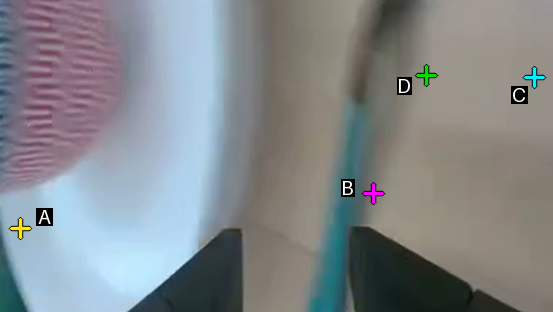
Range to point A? 29.9 cm
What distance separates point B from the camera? 13.8 cm
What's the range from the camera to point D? 12.4 cm
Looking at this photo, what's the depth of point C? 10.6 cm
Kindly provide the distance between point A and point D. 27.2 cm
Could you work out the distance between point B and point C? 4.9 cm
